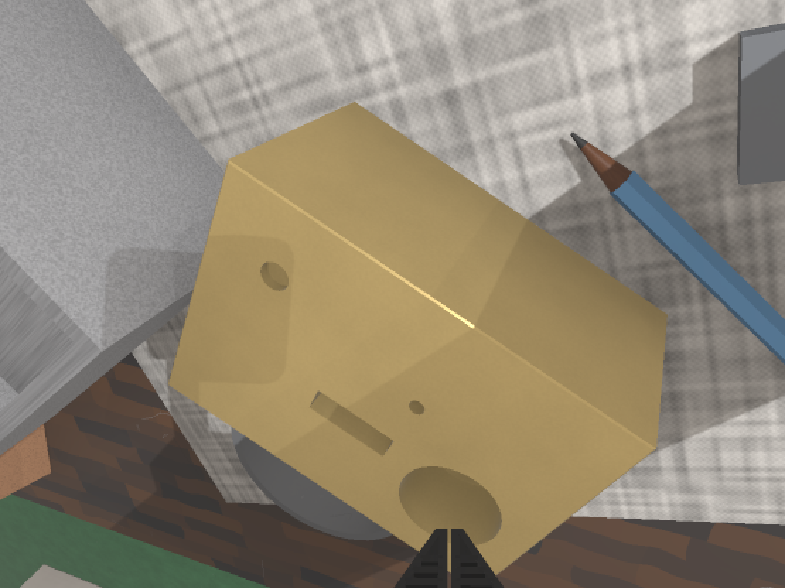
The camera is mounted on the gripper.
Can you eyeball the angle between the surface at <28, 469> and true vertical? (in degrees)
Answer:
15
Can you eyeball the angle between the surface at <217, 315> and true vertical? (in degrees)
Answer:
90
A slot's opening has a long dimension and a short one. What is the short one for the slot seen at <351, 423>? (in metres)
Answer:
0.008
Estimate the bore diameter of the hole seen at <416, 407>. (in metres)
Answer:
0.005
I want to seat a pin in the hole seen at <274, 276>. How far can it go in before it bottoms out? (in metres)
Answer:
0.003
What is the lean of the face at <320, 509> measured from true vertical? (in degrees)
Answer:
29
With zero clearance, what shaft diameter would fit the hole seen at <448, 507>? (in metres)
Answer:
0.032
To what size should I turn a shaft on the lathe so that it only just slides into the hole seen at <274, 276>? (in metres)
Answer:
0.008
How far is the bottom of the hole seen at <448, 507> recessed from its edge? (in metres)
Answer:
0.025
